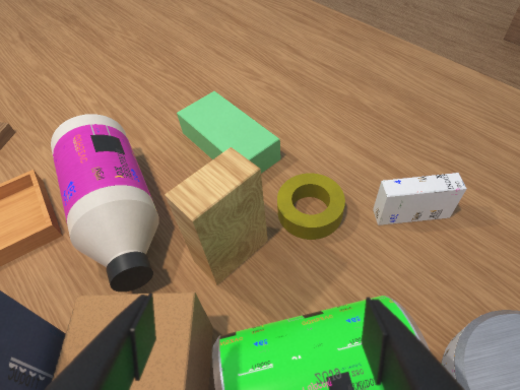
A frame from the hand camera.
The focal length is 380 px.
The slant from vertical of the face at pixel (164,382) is 90°.
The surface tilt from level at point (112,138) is 43°.
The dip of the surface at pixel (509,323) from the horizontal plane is 0°.
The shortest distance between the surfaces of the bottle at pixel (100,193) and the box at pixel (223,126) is 2.1 inches.
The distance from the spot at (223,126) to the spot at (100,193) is 5.3 inches.
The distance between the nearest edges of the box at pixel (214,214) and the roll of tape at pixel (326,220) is 0.7 inches.
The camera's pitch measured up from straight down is 37°.
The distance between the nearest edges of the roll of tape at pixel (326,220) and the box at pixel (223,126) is 1.3 inches.
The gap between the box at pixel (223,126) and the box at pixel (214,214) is 1.5 inches.
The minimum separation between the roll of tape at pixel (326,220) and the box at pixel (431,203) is 1.0 inches.
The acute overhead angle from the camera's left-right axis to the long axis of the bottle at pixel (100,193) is 64°.
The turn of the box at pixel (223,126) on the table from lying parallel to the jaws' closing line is 48°.
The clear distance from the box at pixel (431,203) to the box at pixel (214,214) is 3.7 inches.
